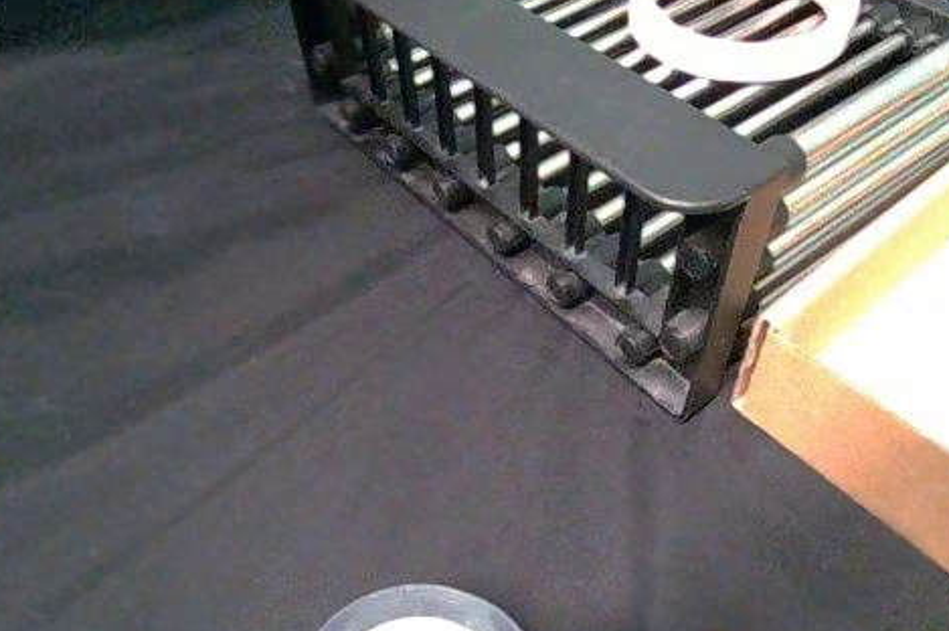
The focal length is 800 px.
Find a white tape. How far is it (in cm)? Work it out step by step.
Pixel: (715, 57)
Edge pixels: (630, 12), (858, 12)
Apparent span = 858 - 630 = 228 px
Actual span ~ 9.1 cm
Distance from the camera = focal length * actual span / apparent span = 800 * 9.1 / 228 = 31.9 cm
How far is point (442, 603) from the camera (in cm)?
18.7
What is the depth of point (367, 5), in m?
0.225
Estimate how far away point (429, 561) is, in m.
0.217
